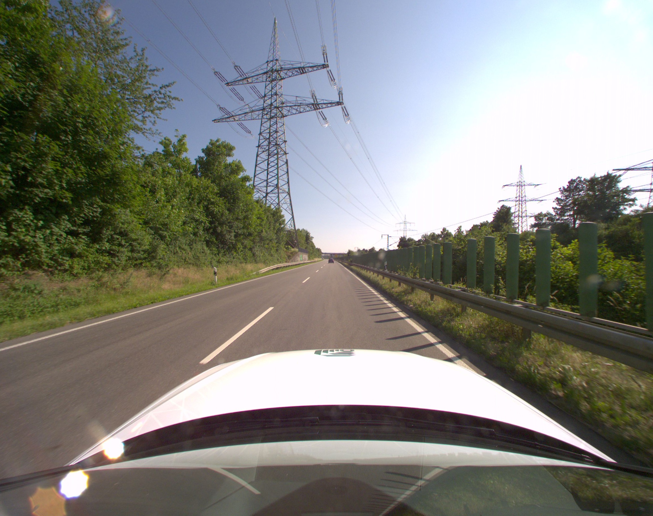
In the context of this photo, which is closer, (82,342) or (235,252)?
(82,342)

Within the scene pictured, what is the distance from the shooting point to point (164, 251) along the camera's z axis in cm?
1490

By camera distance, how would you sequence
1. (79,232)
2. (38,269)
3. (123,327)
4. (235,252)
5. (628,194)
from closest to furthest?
(123,327) → (38,269) → (79,232) → (235,252) → (628,194)

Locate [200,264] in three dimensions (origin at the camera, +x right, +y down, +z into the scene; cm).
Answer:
(-1000, 61, 1867)

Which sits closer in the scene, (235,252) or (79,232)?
(79,232)

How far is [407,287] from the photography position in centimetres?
1091

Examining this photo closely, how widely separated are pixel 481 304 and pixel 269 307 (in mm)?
5764

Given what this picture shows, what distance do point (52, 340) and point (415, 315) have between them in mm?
7815

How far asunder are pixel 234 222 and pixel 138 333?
19.4 m

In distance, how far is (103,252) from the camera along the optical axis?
1130cm

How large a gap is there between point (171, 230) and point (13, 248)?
277 inches

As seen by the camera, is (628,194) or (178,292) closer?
(178,292)

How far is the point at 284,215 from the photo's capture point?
1968 inches

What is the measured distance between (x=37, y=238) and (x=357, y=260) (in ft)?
95.1

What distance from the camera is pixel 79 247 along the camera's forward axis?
9447mm

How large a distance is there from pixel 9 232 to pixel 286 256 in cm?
4076

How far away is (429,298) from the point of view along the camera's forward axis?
821cm

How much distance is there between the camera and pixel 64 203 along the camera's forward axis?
9221 mm

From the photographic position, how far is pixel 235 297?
9.63 m

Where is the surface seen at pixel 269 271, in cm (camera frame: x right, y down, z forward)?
(-619, 153, 2471)

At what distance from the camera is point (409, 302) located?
8.29 metres

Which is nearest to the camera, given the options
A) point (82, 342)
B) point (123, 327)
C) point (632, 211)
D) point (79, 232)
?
point (82, 342)

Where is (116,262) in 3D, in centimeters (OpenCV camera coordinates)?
(-981, 27, 1117)
